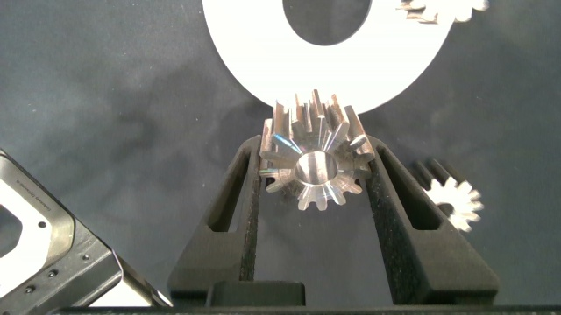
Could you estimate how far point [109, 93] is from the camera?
7.5 inches.

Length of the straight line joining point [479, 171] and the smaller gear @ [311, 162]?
6.4 inches.

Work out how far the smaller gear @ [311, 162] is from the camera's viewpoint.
4.1 inches.

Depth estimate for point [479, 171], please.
7.9 inches.

